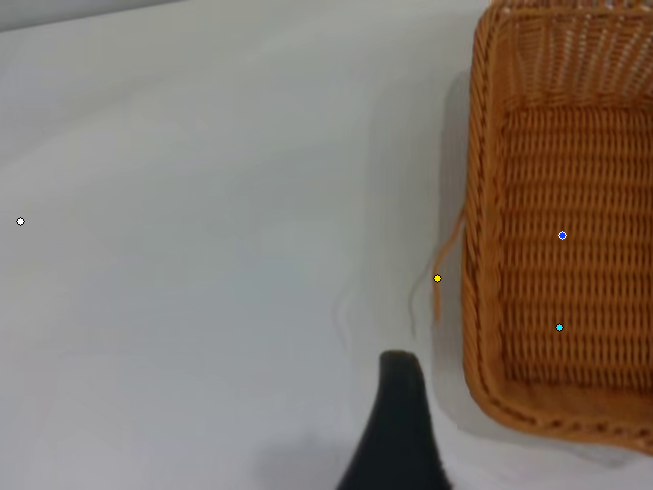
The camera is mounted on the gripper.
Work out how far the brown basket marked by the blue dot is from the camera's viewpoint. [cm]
Maybe 48.7 centimeters.
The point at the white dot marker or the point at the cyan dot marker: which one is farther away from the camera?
Looks like the point at the white dot marker.
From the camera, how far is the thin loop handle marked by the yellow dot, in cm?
The thin loop handle marked by the yellow dot sits about 49.4 centimeters away.
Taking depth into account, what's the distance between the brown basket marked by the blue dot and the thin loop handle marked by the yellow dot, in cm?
Approximately 10.2 centimeters.
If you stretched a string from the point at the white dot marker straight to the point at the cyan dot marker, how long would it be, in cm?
Straight line: 44.6 centimeters.
